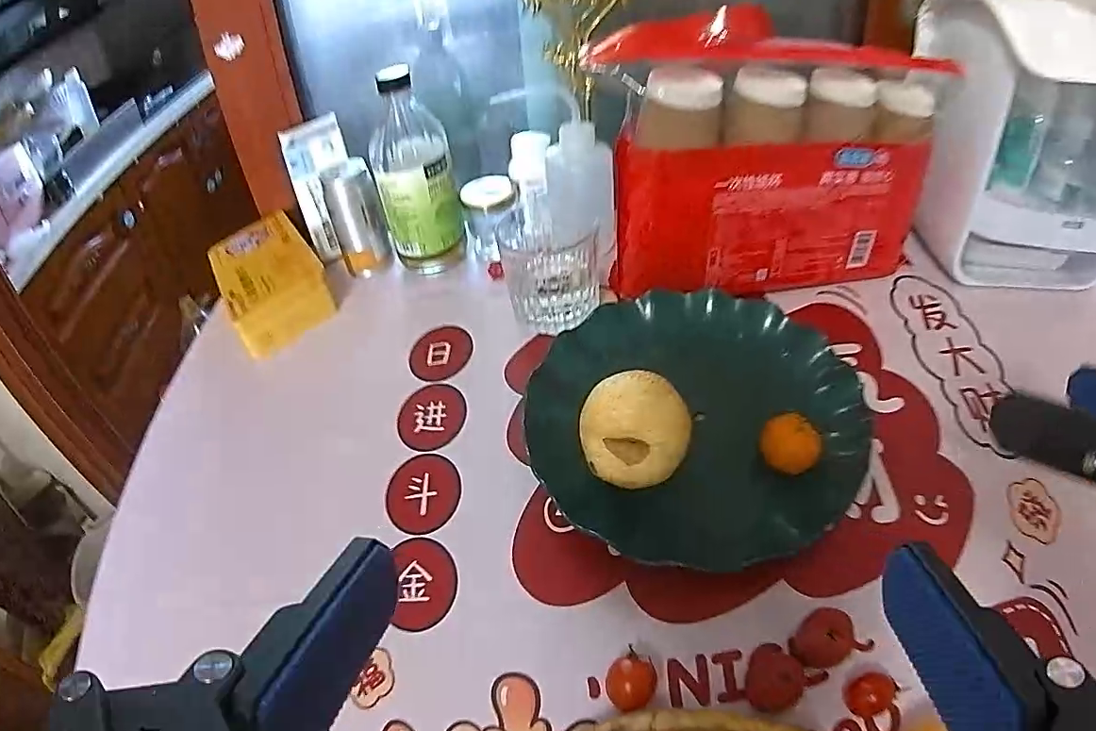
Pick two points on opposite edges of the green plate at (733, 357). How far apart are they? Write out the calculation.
True size ≈ 23.4 cm
Edges: (526, 407), (869, 451)
Apparent size = √((869 − 526)² + (451 − 407)²) = 346 px
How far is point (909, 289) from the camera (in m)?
0.513
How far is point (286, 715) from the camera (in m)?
0.063
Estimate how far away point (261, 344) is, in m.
0.452
